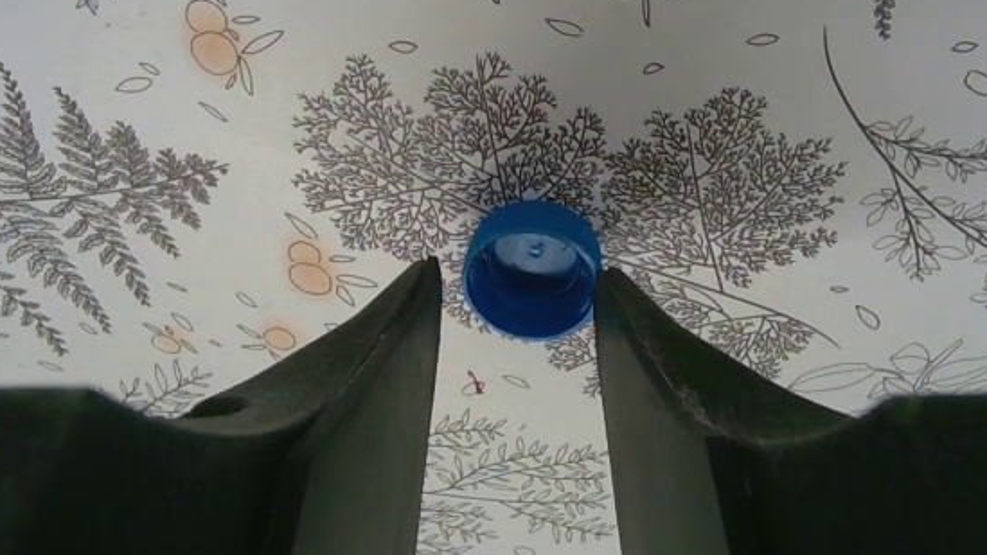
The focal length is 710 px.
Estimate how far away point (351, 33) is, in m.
0.144
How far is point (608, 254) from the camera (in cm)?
16.4
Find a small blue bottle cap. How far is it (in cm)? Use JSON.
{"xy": [531, 272], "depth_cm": 16.3}
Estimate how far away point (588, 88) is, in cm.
14.5
